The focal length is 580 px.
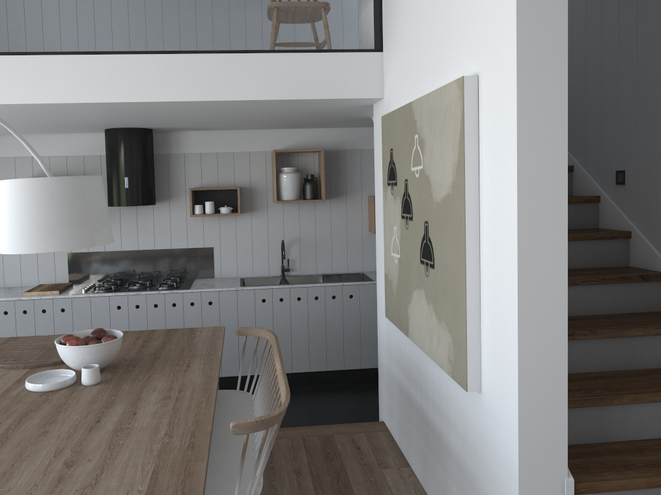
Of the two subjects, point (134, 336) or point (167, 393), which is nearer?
point (167, 393)

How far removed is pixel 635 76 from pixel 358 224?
291 centimetres

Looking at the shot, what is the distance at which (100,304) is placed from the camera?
188 inches

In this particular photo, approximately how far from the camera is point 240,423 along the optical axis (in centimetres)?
201

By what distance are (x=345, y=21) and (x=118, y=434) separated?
8.98 feet

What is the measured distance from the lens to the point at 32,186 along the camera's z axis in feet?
7.00

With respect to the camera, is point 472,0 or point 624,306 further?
point 624,306

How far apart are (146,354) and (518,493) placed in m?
1.90

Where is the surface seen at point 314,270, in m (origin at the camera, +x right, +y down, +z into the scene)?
(-0.15, 0.22, 5.59)

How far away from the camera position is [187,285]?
5.03 m

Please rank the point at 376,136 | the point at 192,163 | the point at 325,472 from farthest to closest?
the point at 192,163
the point at 376,136
the point at 325,472

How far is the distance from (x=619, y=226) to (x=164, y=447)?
2.68 m

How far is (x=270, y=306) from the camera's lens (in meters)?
4.99

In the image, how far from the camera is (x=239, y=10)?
137 inches

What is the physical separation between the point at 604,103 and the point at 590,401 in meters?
1.87

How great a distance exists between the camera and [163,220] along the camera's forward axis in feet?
17.5

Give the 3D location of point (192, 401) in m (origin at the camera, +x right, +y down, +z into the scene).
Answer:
(-0.57, 0.63, 2.37)

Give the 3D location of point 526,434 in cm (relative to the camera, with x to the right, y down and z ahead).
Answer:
(66, 63, 203)

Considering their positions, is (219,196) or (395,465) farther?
(219,196)

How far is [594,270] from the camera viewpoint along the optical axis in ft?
10.3

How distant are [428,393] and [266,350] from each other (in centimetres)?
229

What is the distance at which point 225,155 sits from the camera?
17.5 feet

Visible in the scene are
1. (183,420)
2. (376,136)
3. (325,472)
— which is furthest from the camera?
(376,136)
